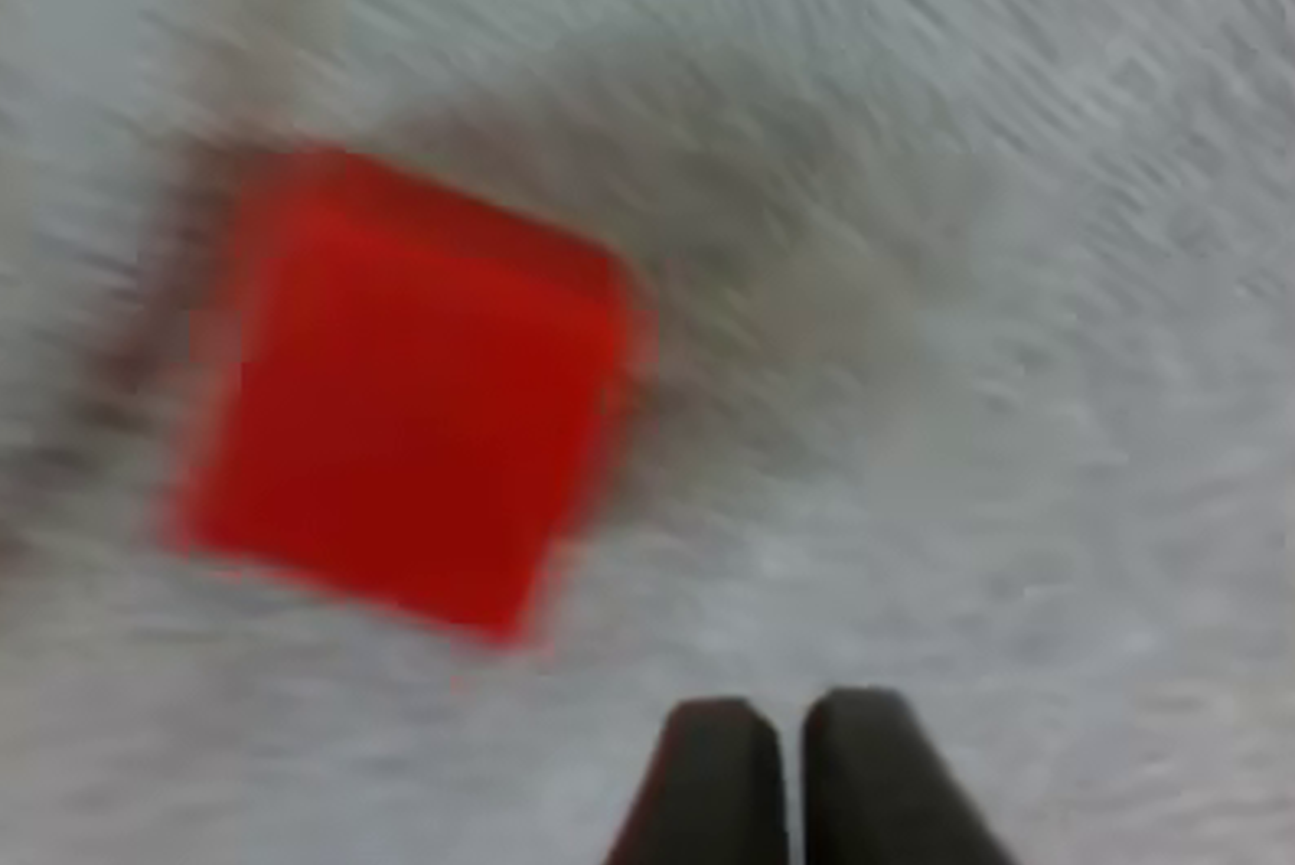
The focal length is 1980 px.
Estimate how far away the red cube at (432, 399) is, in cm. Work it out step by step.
True size ≈ 3.9 cm
Edge pixels: (223, 334), (599, 451)
Size in the image = √((599 − 223)² + (451 − 334)²) = 394 px
Depth = focal length × true size / size in the image = 1980 × 3.9 / 394 = 19.6 cm
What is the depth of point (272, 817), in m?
0.24
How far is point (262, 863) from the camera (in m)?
0.24
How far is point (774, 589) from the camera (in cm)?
24.1
